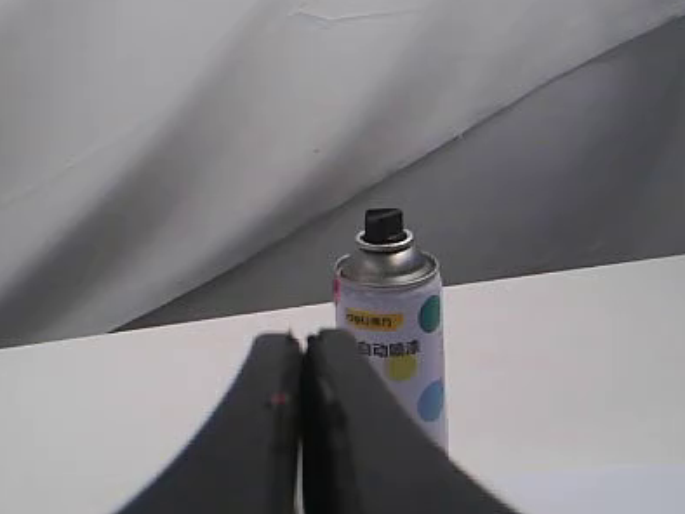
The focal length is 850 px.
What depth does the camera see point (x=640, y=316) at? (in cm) Around 68.4 cm
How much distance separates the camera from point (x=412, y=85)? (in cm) Around 97.9 cm
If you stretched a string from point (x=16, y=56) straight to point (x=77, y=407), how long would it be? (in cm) Around 42.5 cm
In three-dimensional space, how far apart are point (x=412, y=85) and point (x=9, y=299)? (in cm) Around 50.8 cm
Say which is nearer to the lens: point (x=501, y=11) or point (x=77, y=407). Point (x=77, y=407)
